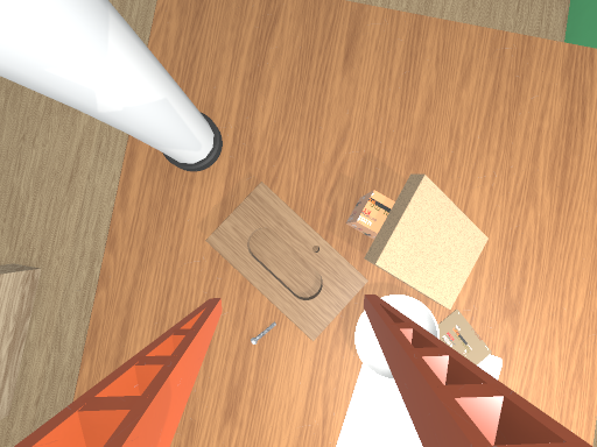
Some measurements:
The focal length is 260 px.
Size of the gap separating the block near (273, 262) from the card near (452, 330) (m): 0.14
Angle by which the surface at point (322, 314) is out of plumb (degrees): 90
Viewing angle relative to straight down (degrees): 2
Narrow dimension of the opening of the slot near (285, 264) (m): 0.05
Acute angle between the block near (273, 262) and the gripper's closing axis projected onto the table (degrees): 44
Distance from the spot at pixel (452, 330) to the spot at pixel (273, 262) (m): 0.30
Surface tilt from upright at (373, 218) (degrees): 90
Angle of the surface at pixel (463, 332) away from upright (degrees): 90
